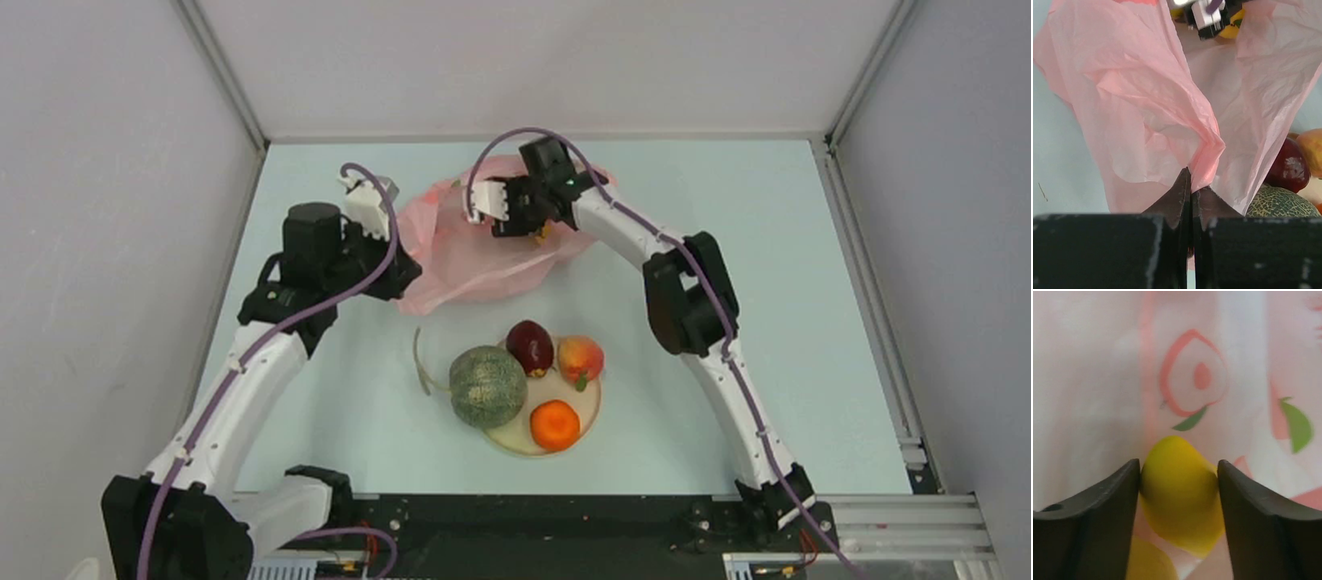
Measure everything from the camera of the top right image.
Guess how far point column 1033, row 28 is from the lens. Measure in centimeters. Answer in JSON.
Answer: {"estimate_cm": 32.9}
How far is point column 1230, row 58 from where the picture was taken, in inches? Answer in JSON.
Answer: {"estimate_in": 14.8}
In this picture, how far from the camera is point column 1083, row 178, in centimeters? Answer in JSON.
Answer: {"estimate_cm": 31.3}
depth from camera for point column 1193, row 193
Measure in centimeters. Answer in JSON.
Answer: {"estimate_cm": 10.4}
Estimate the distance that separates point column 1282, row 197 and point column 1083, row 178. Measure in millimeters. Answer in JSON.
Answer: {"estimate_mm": 249}
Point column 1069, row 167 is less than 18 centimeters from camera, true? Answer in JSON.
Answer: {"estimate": false}
